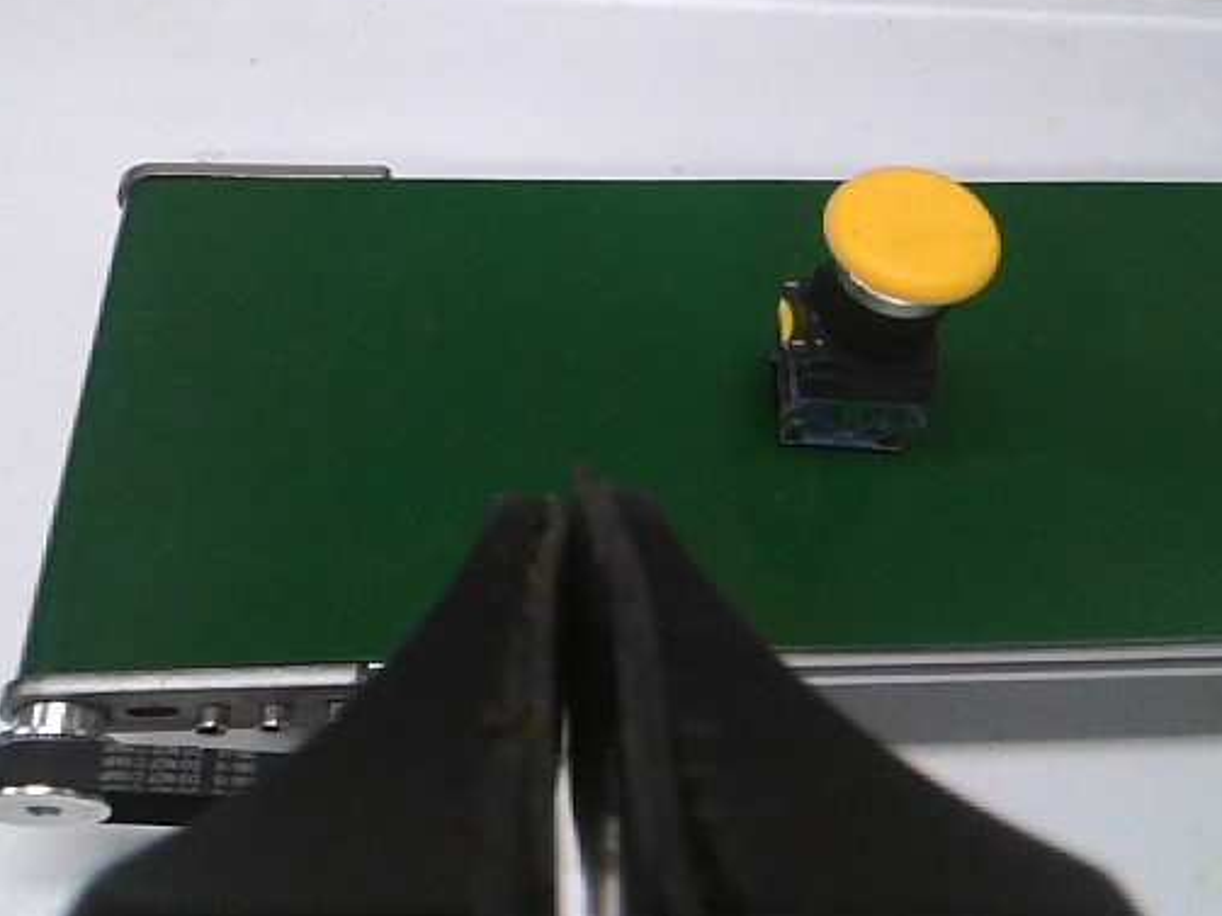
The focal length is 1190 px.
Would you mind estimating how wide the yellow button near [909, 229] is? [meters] 0.037
